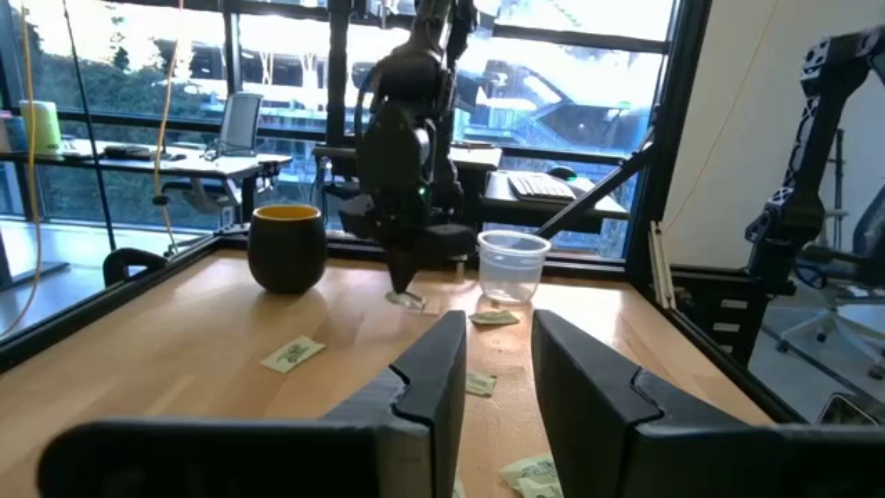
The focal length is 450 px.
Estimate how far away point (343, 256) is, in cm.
77.3
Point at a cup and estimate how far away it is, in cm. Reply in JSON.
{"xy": [286, 230], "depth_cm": 57.0}
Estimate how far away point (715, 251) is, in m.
3.061
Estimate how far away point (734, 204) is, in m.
2.970
